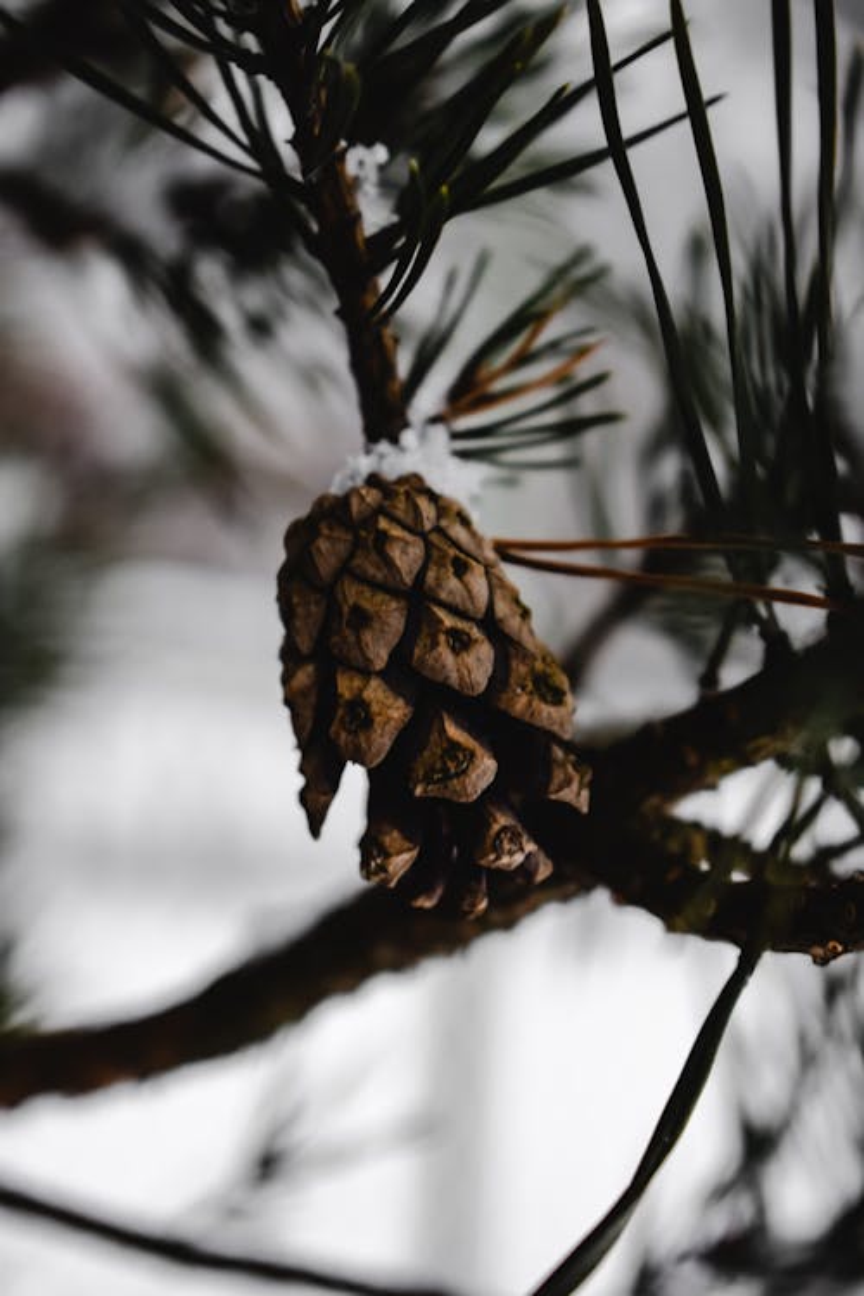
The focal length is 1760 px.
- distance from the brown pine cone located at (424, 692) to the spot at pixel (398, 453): 3.2 centimeters
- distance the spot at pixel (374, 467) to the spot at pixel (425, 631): 2.7 centimeters
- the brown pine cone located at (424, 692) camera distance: 19.0 centimeters
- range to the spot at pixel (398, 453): 20.7 centimeters
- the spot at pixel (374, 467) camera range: 20.4 centimeters
